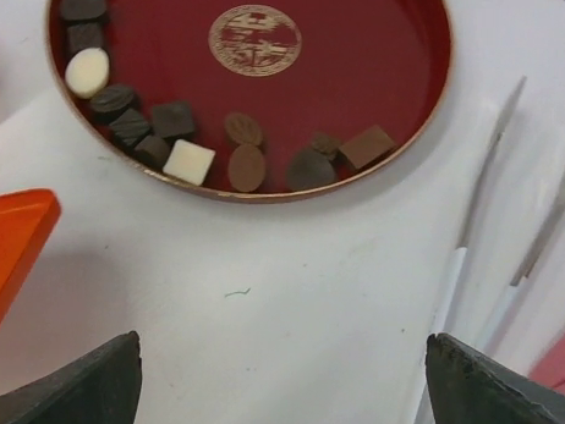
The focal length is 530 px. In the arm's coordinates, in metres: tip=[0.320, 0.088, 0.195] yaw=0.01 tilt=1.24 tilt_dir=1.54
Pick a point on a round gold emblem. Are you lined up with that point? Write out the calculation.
Round gold emblem: pixel (256, 34)
Going straight down, the gripper lands at: (253, 414)
Offset right in the picture ≈ -0.004 m
Offset up in the picture ≈ 0.288 m
Picture right, in the arm's axes = (cos(yaw), sin(yaw)) = (cos(0.01), sin(0.01)) = (1.000, 0.010)
Picture up, in the arm's axes = (-sin(yaw), cos(yaw)) = (-0.010, 1.000)
Move = offset right · picture right + offset up · picture up = -0.004 · (1.000, 0.010) + 0.288 · (-0.010, 1.000) = (-0.007, 0.288) m
New position = tip + move = (0.320, 0.088) + (-0.007, 0.288) = (0.313, 0.376) m
Distance to move = √((-0.007)² + 0.288²) = 0.288 m
Lined up (within 0.02 m)? 0.288 ≥ 0.02, so no
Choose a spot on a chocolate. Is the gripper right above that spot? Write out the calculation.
Chocolate: pixel (248, 166)
Going straight down, the gripper lands at: (253, 414)
Offset right in the picture ≈ -0.007 m
Offset up in the picture ≈ 0.160 m
Picture right, in the arm's axes = (cos(yaw), sin(yaw)) = (cos(0.01), sin(0.01)) = (1.000, 0.010)
Picture up, in the arm's axes = (-sin(yaw), cos(yaw)) = (-0.010, 1.000)
Move = offset right · picture right + offset up · picture up = -0.007 · (1.000, 0.010) + 0.160 · (-0.010, 1.000) = (-0.009, 0.160) m
New position = tip + move = (0.320, 0.088) + (-0.009, 0.160) = (0.311, 0.248) m
Distance to move = √((-0.009)² + 0.160²) = 0.160 m
Lined up (within 0.02 m)? 0.160 ≥ 0.02, so no
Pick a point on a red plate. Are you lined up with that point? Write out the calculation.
Red plate: pixel (349, 75)
Going straight down, the gripper lands at: (253, 414)
Offset right in the picture ≈ 0.069 m
Offset up in the picture ≈ 0.255 m
Picture right, in the arm's axes = (cos(yaw), sin(yaw)) = (cos(0.01), sin(0.01)) = (1.000, 0.010)
Picture up, in the arm's axes = (-sin(yaw), cos(yaw)) = (-0.010, 1.000)
Move = offset right · picture right + offset up · picture up = 0.069 · (1.000, 0.010) + 0.255 · (-0.010, 1.000) = (0.066, 0.256) m
New position = tip + move = (0.320, 0.088) + (0.066, 0.256) = (0.386, 0.344) m
Distance to move = √(0.066² + 0.256²) = 0.264 m
Lined up (within 0.02 m)? 0.264 ≥ 0.02, so no
